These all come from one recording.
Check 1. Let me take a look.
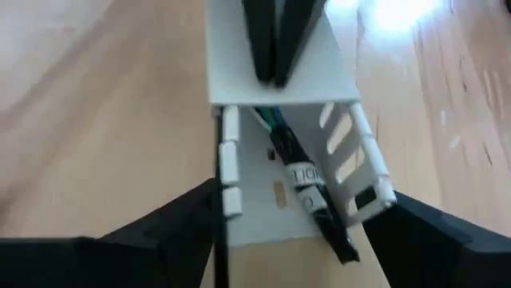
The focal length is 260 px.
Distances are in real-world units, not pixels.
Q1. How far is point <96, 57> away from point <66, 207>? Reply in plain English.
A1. Somewhere around 9.3 centimeters.

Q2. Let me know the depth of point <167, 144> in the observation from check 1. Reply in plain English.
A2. The camera is 13.4 centimeters from point <167, 144> in the observation from check 1.

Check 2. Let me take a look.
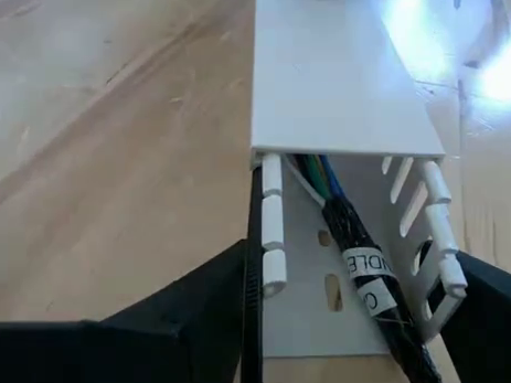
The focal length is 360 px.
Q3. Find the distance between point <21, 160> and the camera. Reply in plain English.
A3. The depth is 15.2 centimeters.

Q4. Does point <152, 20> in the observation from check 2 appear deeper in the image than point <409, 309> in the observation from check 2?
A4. Yes.

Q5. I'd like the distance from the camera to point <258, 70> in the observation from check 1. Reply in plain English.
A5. 9.6 centimeters, roughly.

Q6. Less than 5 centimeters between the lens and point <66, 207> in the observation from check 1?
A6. No.

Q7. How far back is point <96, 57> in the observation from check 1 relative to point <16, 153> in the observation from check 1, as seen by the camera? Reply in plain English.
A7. Something like 3.6 centimeters.

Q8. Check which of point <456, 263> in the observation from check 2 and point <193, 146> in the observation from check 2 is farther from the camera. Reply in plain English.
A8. Point <193, 146> in the observation from check 2 is farther.

